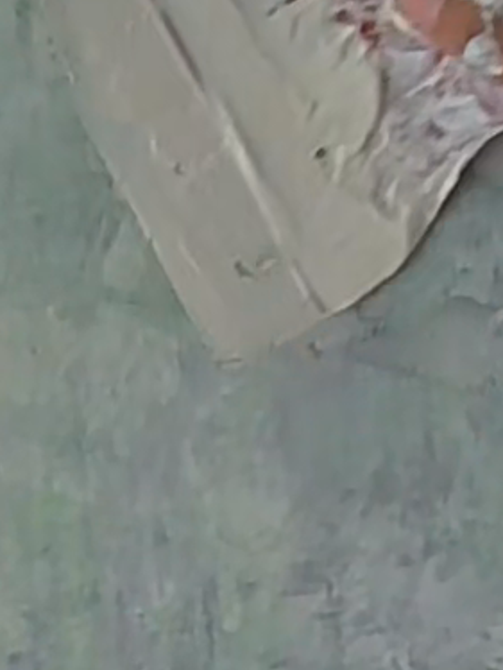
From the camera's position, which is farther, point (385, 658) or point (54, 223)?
point (385, 658)

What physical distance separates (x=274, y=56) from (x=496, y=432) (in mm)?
120

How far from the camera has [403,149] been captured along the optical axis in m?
0.301

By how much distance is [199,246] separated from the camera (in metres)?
0.292

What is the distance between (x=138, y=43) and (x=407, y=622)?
0.172m

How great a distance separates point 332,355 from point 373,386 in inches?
0.58

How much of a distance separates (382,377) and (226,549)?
6.3 cm

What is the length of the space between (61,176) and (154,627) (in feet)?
0.392

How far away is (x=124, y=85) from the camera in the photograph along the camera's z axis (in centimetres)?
28.4

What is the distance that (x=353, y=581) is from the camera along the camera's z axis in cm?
30.8

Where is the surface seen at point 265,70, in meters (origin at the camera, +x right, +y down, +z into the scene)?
(0.004, -0.068, 0.291)

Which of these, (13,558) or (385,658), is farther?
(385,658)

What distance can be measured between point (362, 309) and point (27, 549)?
0.108 meters

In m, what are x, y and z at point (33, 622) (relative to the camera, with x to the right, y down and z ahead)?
(-0.056, 0.074, 0.286)

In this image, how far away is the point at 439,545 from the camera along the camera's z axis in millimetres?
314

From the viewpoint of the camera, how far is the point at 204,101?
28.9 centimetres

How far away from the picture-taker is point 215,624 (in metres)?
0.299

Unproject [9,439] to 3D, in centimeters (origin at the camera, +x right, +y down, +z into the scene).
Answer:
(-6.1, 2.6, 28.1)

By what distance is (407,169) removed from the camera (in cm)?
30.1

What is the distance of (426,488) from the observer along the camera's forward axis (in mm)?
313
